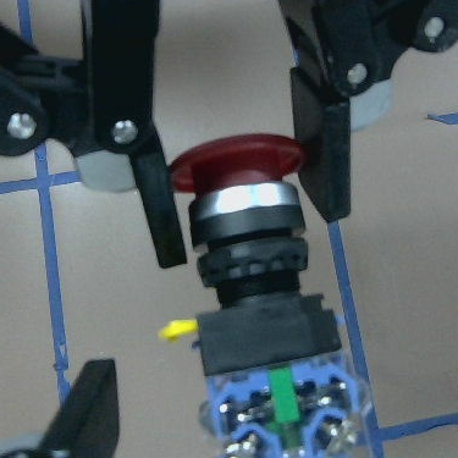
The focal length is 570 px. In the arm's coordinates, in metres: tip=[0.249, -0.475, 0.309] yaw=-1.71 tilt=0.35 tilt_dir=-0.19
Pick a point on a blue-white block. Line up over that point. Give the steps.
Blue-white block: at (281, 406)
Going straight down, the gripper lands at: (286, 369)
Error right in the picture ≈ -0.004 m
Error up in the picture ≈ -0.004 m
Picture right, in the arm's axes = (cos(yaw), sin(yaw)) = (cos(-1.71), sin(-1.71)) = (-0.139, -0.990)
Picture up, in the arm's axes = (-sin(yaw), cos(yaw)) = (0.990, -0.139)
Move = error right × picture right + error up × picture up = -0.004 × (-0.139, -0.990) + (-0.004) × (0.990, -0.139) = (-0.003, 0.005) m
New position = tip + move = (0.249, -0.475) + (-0.003, 0.005) = (0.246, -0.470) m
Length of the move = √((-0.003)² + 0.005²) = 0.006 m
Lined up before moving (within 0.02 m)? 0.006 < 0.02, so yes
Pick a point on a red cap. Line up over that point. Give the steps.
Red cap: at (236, 159)
Going straight down, the gripper lands at: (286, 369)
Error right in the picture ≈ -0.012 m
Error up in the picture ≈ 0.053 m
Picture right, in the arm's axes = (cos(yaw), sin(yaw)) = (cos(-1.71), sin(-1.71)) = (-0.139, -0.990)
Picture up, in the arm's axes = (-sin(yaw), cos(yaw)) = (0.990, -0.139)
Move = error right × picture right + error up × picture up = -0.012 × (-0.139, -0.990) + 0.053 × (0.990, -0.139) = (0.054, 0.005) m
New position = tip + move = (0.249, -0.475) + (0.054, 0.005) = (0.303, -0.470) m
Length of the move = √(0.054² + 0.005²) = 0.054 m
Lined up before moving (within 0.02 m)? 0.054 ≥ 0.02, so no
